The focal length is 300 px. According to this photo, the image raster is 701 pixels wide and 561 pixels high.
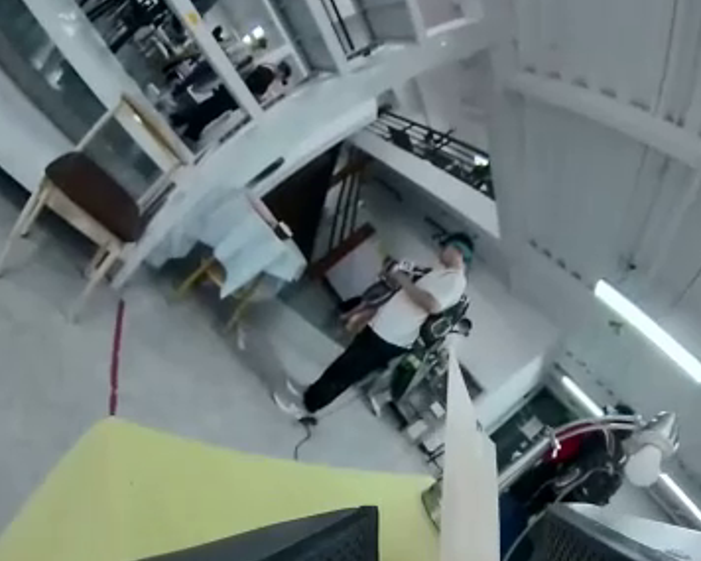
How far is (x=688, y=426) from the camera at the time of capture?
1643mm

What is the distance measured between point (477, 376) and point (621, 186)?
119.76 inches

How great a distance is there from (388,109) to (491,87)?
548.1cm

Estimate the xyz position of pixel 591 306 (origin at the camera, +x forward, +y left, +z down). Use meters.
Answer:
(2.712, -2.739, 0.155)

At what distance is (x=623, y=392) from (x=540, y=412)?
2088mm

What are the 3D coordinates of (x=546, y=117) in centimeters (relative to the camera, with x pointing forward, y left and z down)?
(207.2, -145.2, -146.6)

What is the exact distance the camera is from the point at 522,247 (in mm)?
3432

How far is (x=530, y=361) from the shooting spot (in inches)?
139.54

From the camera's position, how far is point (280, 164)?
3.765 meters

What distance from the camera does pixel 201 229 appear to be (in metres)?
1.706

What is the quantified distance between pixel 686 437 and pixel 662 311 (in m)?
2.071

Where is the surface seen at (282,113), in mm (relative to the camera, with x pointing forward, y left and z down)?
(1731, 416, -934)

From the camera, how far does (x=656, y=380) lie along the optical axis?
202.0 cm

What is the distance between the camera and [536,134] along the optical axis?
7.521 ft

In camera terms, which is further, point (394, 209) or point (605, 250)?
point (394, 209)

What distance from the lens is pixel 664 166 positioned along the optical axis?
4.077ft

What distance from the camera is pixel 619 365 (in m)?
2.626

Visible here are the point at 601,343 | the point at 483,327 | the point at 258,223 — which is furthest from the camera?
the point at 483,327

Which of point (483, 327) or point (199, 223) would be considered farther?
point (483, 327)

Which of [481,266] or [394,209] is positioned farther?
[394,209]

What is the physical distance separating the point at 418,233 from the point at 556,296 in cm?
267.4

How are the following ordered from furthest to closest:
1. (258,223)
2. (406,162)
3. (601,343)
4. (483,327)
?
(406,162) > (483,327) > (601,343) > (258,223)

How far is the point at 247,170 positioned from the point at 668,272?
3053mm
